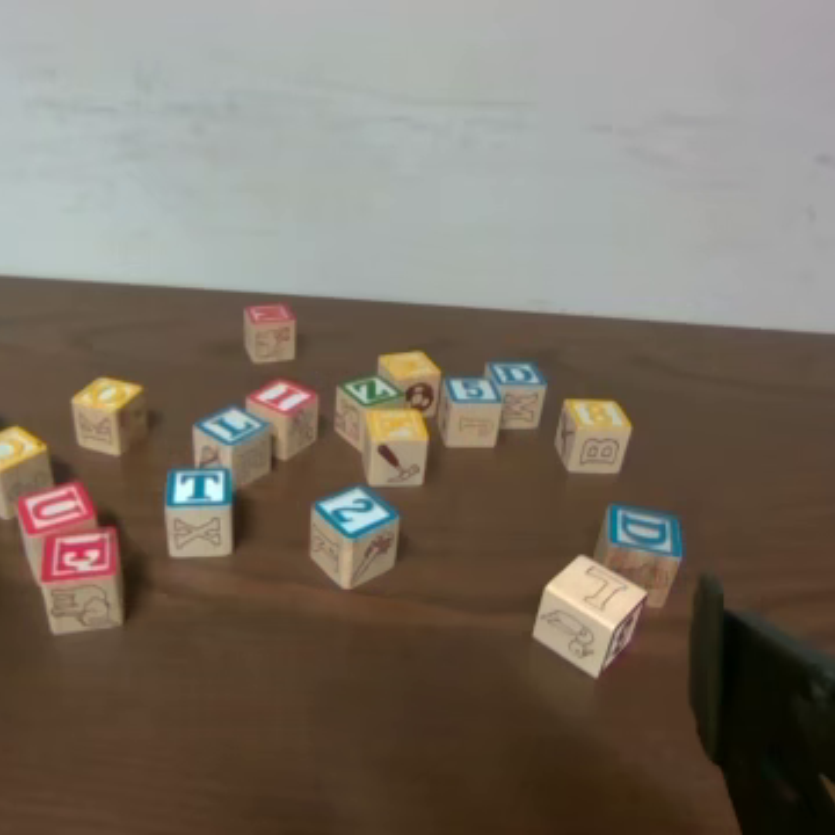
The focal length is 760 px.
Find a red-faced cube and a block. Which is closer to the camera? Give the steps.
Red-faced cube: at (281, 404), depth ≈ 41.5 cm
Block: at (590, 599), depth ≈ 29.9 cm
Depths: 29.9 < 41.5
Closer to the camera: block
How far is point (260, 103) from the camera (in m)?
0.553
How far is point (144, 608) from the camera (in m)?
0.327
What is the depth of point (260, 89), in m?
0.548
